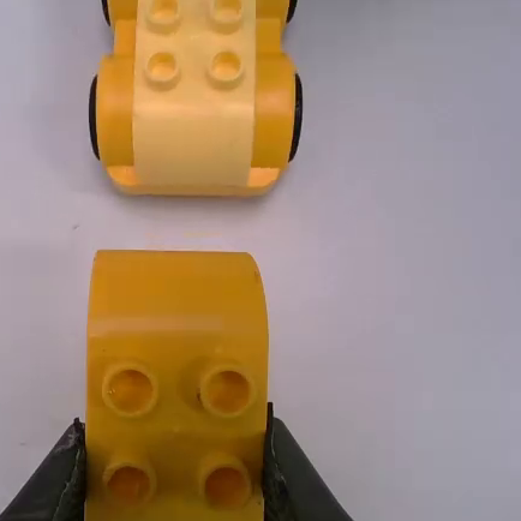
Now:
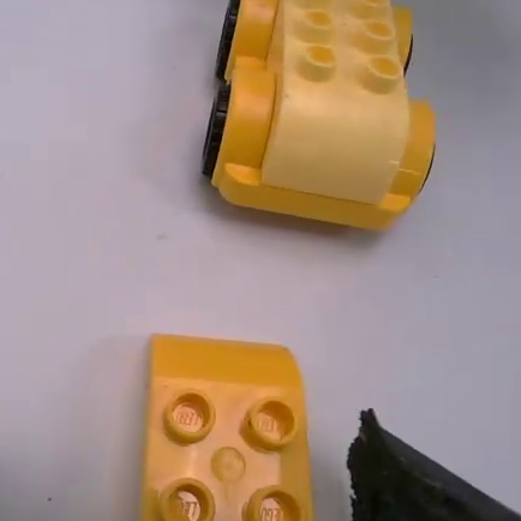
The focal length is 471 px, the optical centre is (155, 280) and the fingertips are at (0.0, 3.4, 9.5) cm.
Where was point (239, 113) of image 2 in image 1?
[107, 114]
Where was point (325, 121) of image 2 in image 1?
[177, 128]
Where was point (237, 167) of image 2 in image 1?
[115, 168]
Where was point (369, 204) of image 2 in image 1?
[237, 186]
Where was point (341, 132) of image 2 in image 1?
[192, 136]
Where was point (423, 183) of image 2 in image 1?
[293, 146]
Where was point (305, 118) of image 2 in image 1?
[157, 128]
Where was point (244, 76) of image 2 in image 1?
[107, 71]
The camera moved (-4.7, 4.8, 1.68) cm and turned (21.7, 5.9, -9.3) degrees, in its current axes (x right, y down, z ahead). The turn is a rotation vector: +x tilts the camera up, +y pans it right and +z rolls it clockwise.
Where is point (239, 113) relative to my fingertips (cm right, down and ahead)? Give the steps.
Match in image 1: (107, 114)
Lens distortion: small
With the camera's turn undone = (107, 114) rotated by (-21.7, -5.9, 9.3) degrees = (74, 288)
Shift in y = 288 - 113 = 175 px
Pixels from centre = 288 - 280 = 8 px
Depth = (focal length * move down - pixels from centre * move ahead) / shift = (471 * 4.8 - 8 * 1.68) / 175 = (2260.8 - 13.44) / 175 = 2247.36 / 175 = 12.8 cm
Right of the camera = (x - centre x) * depth / focal length = (239 - 155) * 12.8 / 471 = 2.3 cm
Down from the camera = (y - centre y) * depth / focal length = (113 - 280) * 12.8 / 471 = -4.5 cm
Offset = (right, down, depth) - fingertips = (2.3, -4.5, 12.8) - (0.0, 3.4, 9.5) = (2.3, -7.9, 3.3) cm
Between the fingers? no
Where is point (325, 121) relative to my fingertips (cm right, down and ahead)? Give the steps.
Match in image 1: (177, 128)
Lens distortion: small
With the camera's turn undone = (177, 128) rotated by (-21.7, -5.9, 9.3) degrees = (137, 312)
Shift in y = 312 - 121 = 191 px
Pixels from centre = 312 - 280 = 32 px
Depth = (focal length * move down - pixels from centre * move ahead) / shift = (471 * 4.8 - 32 * 1.68) / 191 = (2260.8 - 53.76) / 191 = 2207.04 / 191 = 11.6 cm
Right of the camera = (x - centre x) * depth / focal length = (325 - 155) * 11.6 / 471 = 4.2 cm
Down from the camera = (y - centre y) * depth / focal length = (121 - 280) * 11.6 / 471 = -3.9 cm
Offset = (right, down, depth) - fingertips = (4.2, -3.9, 11.6) - (0.0, 3.4, 9.5) = (4.2, -7.3, 2.1) cm
Between the fingers? no
